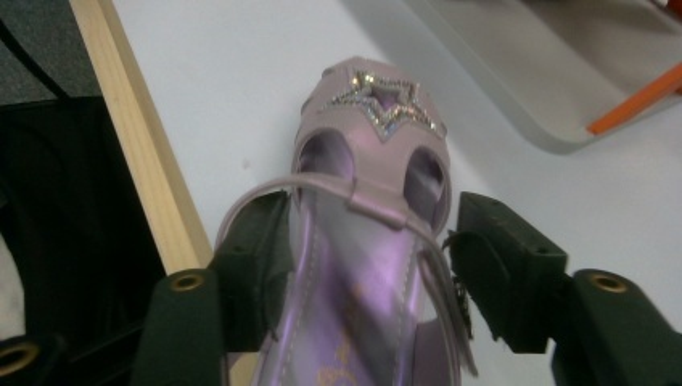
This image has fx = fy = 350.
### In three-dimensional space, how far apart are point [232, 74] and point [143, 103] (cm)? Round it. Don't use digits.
five centimetres

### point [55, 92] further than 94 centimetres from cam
no

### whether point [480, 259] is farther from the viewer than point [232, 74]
no

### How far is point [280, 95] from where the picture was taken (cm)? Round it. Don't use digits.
nineteen centimetres

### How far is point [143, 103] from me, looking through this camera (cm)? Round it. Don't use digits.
eighteen centimetres

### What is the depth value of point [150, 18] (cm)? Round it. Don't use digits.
twenty centimetres

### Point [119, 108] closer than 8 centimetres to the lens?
no

